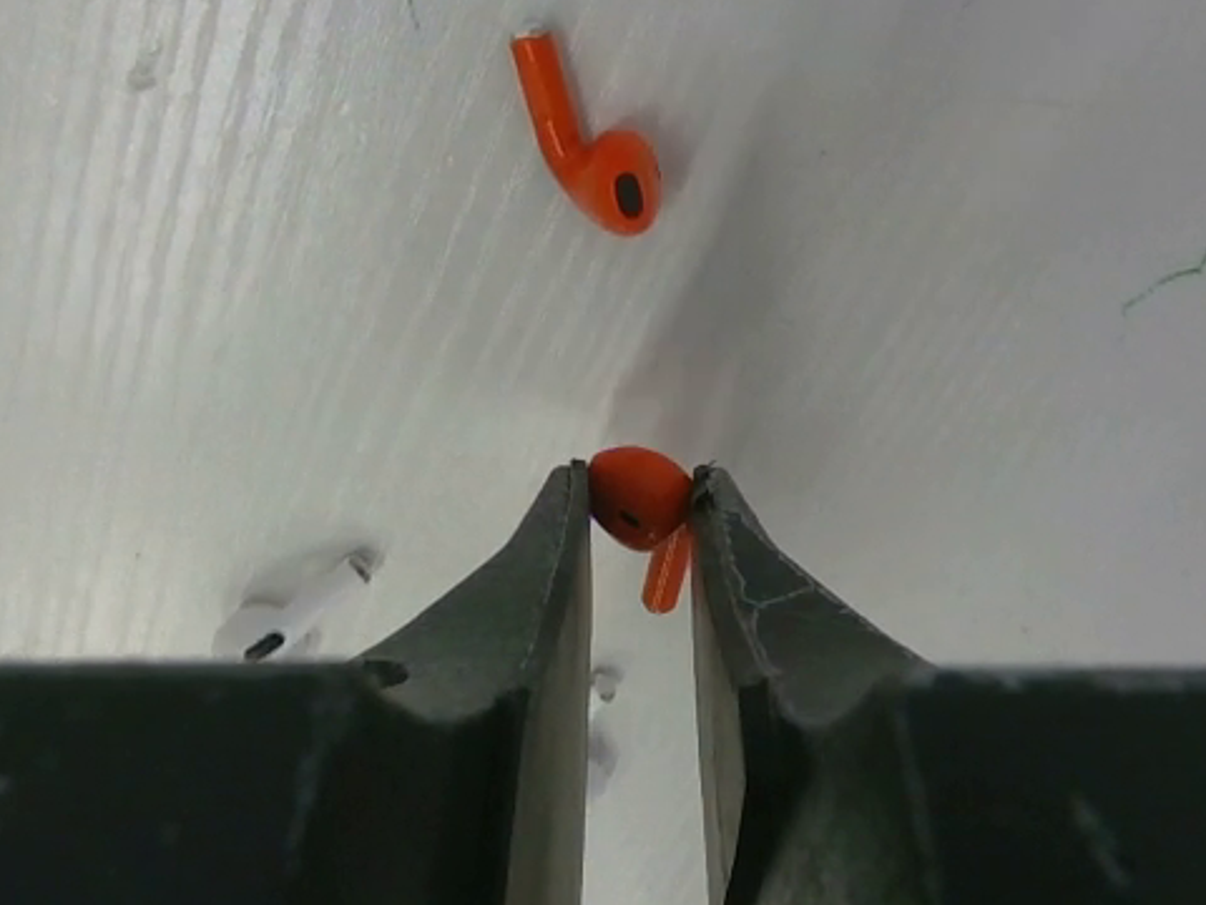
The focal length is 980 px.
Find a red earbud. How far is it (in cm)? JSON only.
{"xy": [611, 177], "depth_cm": 13.5}
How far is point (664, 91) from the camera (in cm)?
14.4
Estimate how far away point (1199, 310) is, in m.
0.164
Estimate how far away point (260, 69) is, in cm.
13.9
